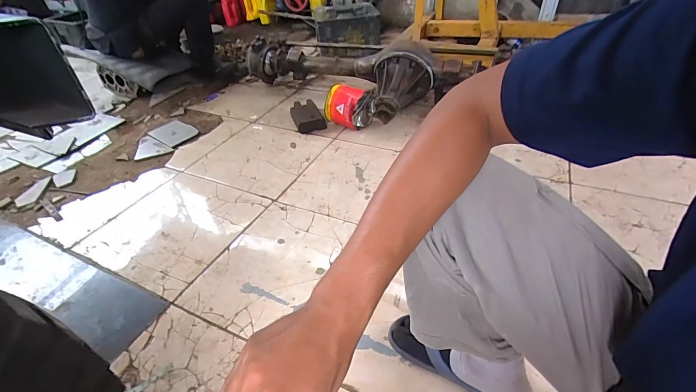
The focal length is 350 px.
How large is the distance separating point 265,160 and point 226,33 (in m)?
1.669

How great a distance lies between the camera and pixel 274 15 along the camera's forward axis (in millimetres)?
2493

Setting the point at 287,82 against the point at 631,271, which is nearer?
the point at 631,271

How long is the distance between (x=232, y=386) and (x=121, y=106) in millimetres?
1808

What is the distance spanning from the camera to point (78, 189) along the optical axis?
1165 mm

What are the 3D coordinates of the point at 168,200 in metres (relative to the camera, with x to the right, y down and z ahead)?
(-0.570, 0.014, 1.095)

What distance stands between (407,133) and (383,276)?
1.173 metres

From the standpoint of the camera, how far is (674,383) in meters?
0.260

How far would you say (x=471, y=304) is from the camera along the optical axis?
0.434 meters

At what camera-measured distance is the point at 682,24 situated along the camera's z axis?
19.7 cm

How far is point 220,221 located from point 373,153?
596 millimetres

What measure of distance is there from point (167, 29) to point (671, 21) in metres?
1.859

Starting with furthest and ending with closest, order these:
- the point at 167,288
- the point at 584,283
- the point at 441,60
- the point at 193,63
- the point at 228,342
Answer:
the point at 193,63 → the point at 441,60 → the point at 167,288 → the point at 228,342 → the point at 584,283

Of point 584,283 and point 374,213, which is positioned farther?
point 584,283

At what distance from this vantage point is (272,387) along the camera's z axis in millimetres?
239

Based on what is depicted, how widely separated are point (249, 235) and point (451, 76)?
3.530 feet

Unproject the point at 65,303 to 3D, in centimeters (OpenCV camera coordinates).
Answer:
(-66.5, 25.3, 81.4)

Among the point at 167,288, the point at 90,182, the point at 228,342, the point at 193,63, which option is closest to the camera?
the point at 228,342

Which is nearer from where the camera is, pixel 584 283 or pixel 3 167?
pixel 584 283

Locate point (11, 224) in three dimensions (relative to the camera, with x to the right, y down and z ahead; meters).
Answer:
(-0.991, 0.083, 1.018)

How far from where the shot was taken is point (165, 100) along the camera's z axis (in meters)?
1.703

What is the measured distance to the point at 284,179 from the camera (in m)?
1.187

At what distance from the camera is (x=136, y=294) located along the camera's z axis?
823 millimetres
